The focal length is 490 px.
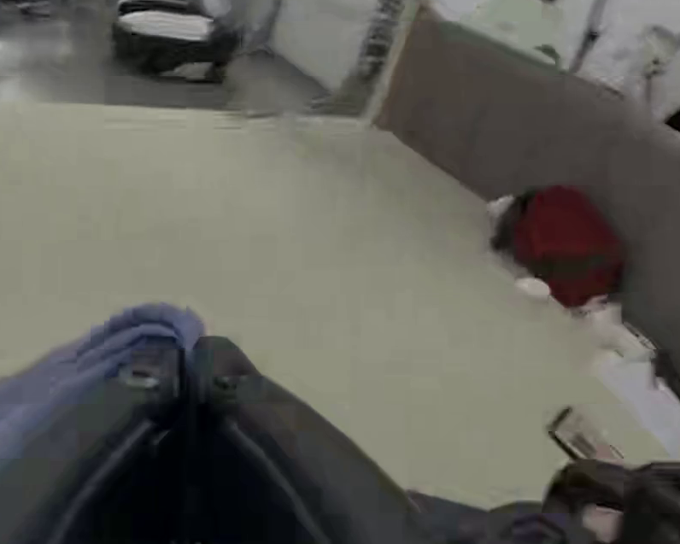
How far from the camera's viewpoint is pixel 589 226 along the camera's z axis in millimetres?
917

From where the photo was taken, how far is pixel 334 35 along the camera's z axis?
2830 millimetres

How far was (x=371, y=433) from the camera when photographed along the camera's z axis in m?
0.53

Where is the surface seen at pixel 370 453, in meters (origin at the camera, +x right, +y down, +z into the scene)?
(0.041, 0.194, 0.511)

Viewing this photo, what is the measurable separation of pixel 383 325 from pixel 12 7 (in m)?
3.46

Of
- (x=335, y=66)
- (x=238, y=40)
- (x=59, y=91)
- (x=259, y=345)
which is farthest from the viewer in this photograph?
(x=335, y=66)

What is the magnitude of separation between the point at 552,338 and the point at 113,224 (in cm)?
74.1

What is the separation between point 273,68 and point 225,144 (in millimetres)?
2621

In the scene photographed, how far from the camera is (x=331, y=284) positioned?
72.2cm

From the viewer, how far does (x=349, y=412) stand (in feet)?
1.79

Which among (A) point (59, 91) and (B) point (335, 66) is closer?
(A) point (59, 91)

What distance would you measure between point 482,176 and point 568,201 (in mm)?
254

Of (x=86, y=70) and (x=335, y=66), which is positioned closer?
(x=86, y=70)

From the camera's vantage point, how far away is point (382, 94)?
134.3 cm

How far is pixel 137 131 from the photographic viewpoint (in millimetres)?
875

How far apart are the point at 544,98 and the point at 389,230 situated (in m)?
0.48

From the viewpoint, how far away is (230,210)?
774 mm

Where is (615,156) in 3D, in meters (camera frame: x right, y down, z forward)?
(0.585, -0.189, 0.920)

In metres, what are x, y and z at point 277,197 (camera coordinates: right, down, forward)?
(-0.112, -0.133, 0.868)

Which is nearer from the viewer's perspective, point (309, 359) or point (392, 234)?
point (309, 359)

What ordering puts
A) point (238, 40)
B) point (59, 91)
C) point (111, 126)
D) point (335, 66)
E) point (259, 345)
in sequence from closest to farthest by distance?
point (259, 345), point (111, 126), point (59, 91), point (238, 40), point (335, 66)

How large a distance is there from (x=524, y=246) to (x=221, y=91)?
2.13m

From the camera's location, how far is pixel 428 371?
2.144 feet
